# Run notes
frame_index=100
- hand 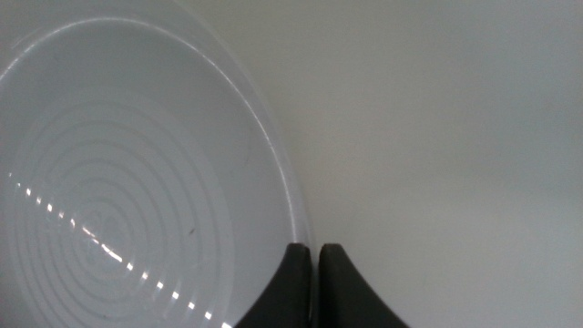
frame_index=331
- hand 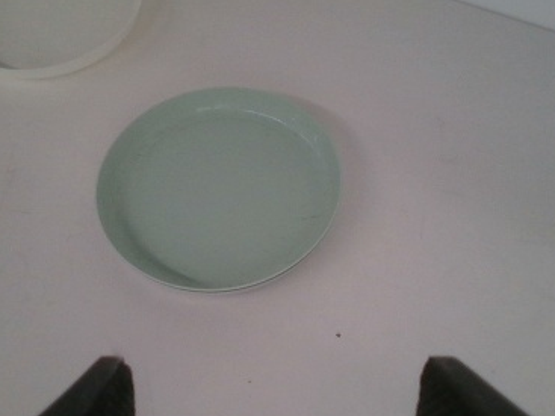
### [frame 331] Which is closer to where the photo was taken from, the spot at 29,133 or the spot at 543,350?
That would be the spot at 543,350.

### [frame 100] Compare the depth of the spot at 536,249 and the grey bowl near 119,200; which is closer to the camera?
The spot at 536,249 is nearer the lens.

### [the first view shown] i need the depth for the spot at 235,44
It's 16.6 centimeters away.

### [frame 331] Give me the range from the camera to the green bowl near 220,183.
Close to 53.1 centimeters.

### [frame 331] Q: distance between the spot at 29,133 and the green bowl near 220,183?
I get 17.4 centimeters.

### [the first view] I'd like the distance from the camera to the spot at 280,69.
Somewhere near 16.0 centimeters.

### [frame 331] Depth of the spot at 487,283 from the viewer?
It's 48.6 centimeters away.

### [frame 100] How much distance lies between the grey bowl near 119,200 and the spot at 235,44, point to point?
I get 7.7 centimeters.

